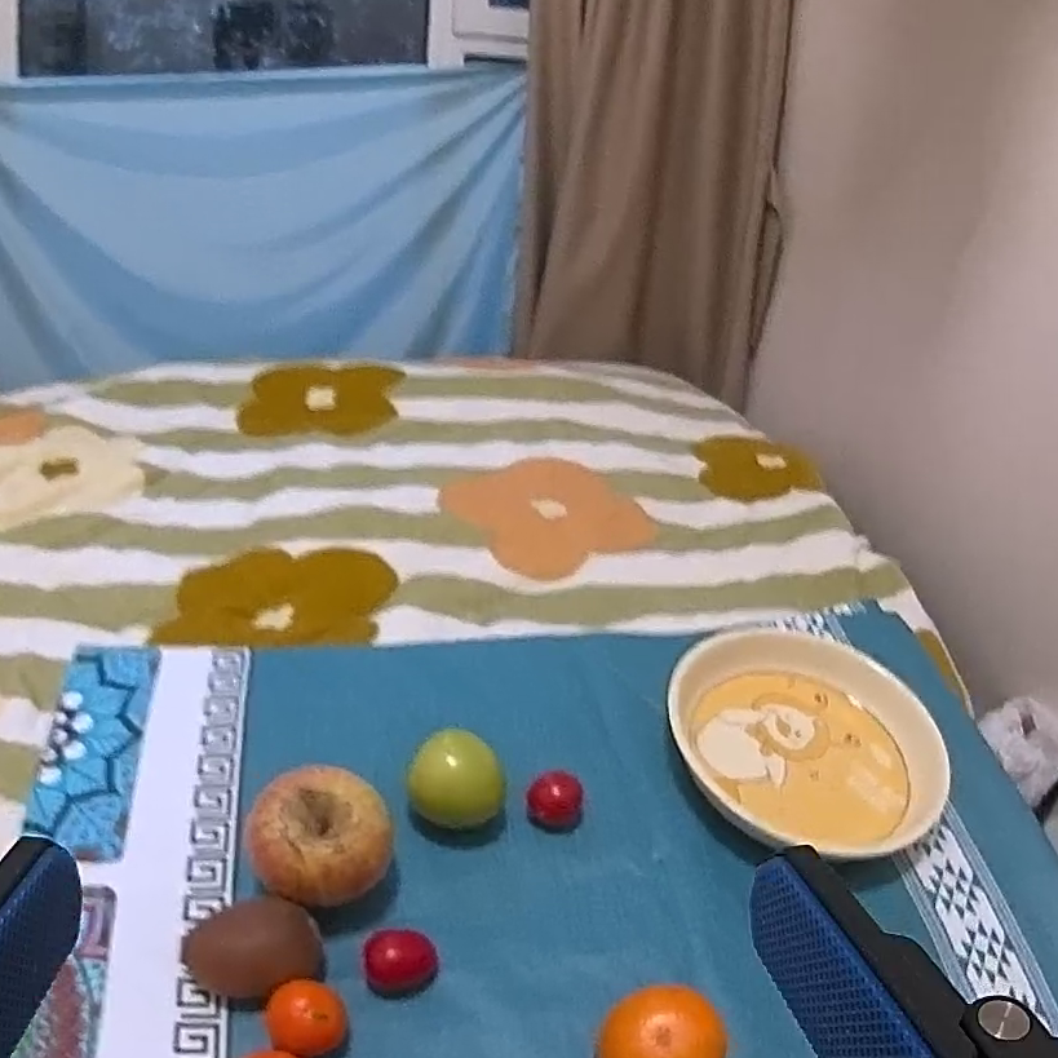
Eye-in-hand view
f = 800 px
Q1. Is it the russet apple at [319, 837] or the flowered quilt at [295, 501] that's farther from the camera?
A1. the flowered quilt

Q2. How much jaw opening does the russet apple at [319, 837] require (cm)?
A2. 7.0cm

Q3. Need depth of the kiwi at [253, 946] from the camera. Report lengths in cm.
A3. 33.3cm

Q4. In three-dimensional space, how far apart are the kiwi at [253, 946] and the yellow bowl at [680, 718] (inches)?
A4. 11.1in

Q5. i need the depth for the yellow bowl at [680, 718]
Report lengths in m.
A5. 0.464m

